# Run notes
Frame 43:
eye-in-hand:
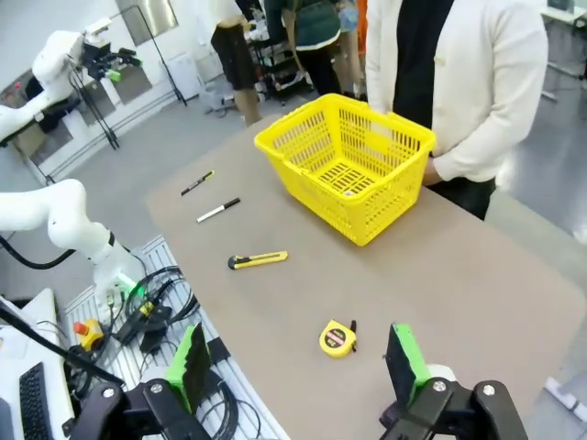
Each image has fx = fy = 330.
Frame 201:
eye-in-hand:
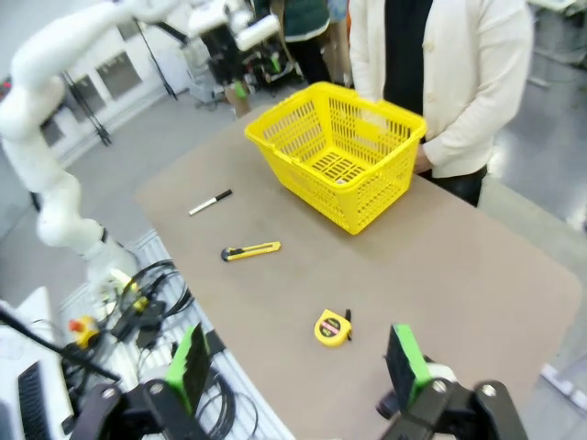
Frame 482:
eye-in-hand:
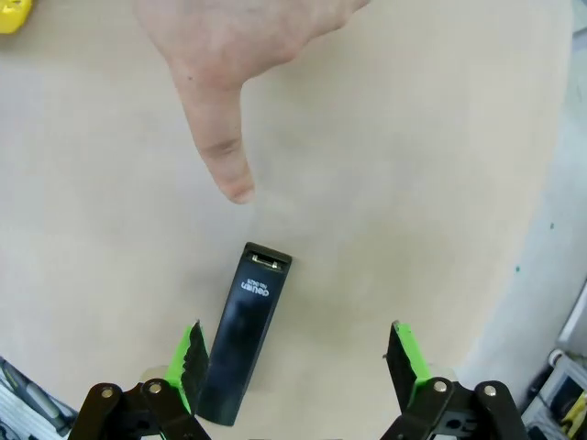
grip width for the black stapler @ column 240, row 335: 0.027 meters.
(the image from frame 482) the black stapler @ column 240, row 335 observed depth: 0.188 meters.
